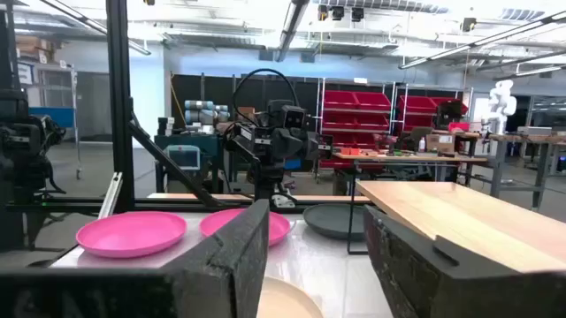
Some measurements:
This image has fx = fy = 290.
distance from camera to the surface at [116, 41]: 0.64 m
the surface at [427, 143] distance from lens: 3.25 m
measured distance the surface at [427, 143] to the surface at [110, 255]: 3.40 m
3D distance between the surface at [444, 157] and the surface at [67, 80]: 4.63 m
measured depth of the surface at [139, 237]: 0.55 m
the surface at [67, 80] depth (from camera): 3.64 m
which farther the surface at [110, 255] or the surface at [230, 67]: The surface at [230, 67]
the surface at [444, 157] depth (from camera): 3.02 m
